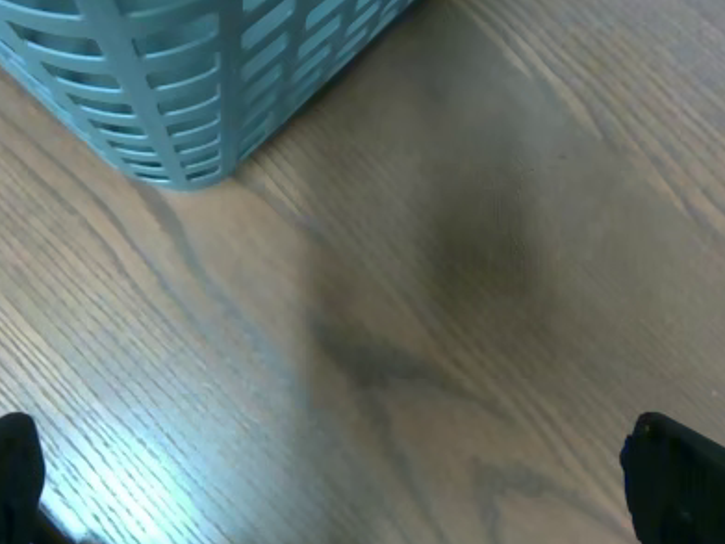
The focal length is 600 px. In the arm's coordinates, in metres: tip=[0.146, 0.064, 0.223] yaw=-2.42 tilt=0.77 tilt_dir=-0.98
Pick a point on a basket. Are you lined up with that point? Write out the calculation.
Basket: pixel (169, 15)
Where the gripper would land if lowered vertically: (266, 436)
Gap right in the image ≈ -0.039 m
Gap up in the image ≈ 0.113 m
Image right, in the arm's axes = (cos(yaw), sin(yaw)) = (cos(-2.42), sin(-2.42)) = (-0.751, -0.661)
Image up, in the arm's axes = (-sin(yaw), cos(yaw)) = (0.661, -0.751)
Move = gap right × image right + gap up × image up = -0.039 × (-0.751, -0.661) + 0.113 × (0.661, -0.751) = (0.104, -0.059) m
New position = tip + move = (0.146, 0.064) + (0.104, -0.059) = (0.250, 0.005) m
Length of the move = √(0.104² + (-0.059)²) = 0.120 m
Lined up (within 0.02 m)? 0.120 ≥ 0.02, so no
